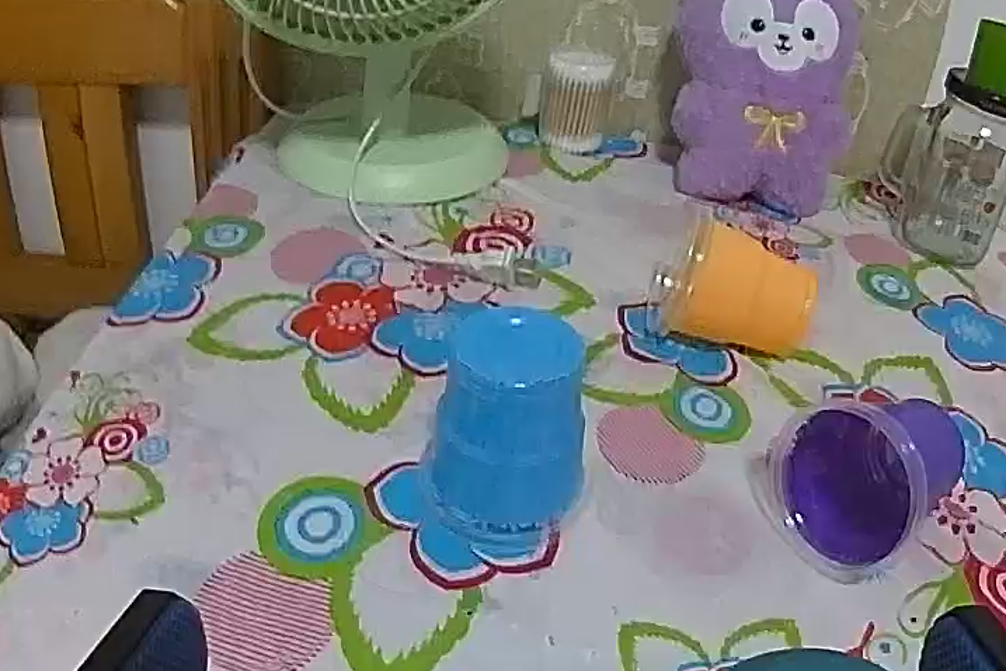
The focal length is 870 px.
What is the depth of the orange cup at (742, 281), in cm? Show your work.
Real span ≈ 6.2 cm
Edges: (725, 346), (755, 236)
Span in the image = √((755 - 725)² + (346 - 236)²) = 114 px
Depth = focal length × real span / span in the image = 870 × 6.2 / 114 = 47.3 cm
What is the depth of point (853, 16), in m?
0.605
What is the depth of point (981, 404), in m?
0.476
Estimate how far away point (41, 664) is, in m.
0.267
